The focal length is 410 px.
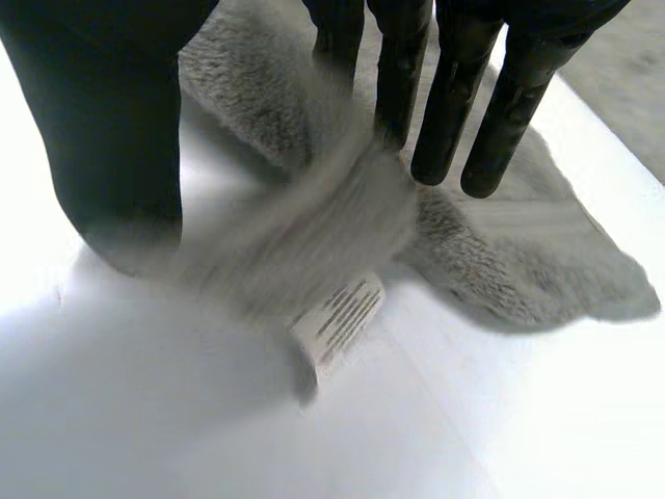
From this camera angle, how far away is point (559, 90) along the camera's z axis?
0.534 metres

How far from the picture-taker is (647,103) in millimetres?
512

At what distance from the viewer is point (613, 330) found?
1.197ft

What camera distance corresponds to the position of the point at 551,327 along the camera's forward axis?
35.0 centimetres

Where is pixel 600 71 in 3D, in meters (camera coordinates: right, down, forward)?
(0.359, -0.231, 0.536)

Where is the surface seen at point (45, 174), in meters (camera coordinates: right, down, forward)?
(-0.205, -0.052, 0.293)

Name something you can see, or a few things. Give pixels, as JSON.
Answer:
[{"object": "white label", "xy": [337, 311]}]

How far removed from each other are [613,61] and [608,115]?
67mm

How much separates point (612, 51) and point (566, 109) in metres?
0.102

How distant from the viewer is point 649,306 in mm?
385

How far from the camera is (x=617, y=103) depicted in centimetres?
53.3

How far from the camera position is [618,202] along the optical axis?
0.464 m

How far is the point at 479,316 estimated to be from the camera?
33.0 cm

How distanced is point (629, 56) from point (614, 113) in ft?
0.225

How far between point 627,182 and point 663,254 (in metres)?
0.097
